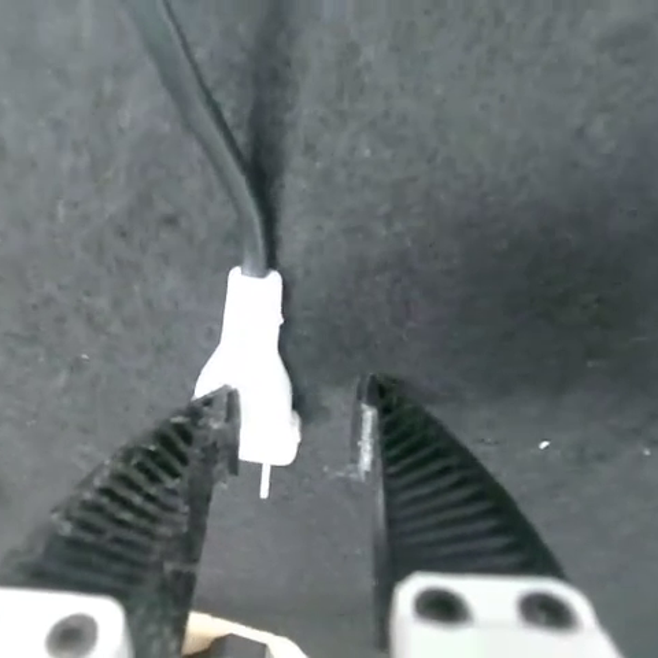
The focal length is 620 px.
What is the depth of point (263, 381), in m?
0.12
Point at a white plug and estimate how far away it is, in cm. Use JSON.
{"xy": [244, 362], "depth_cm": 11.7}
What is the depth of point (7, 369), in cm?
12.8
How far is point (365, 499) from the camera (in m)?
0.14
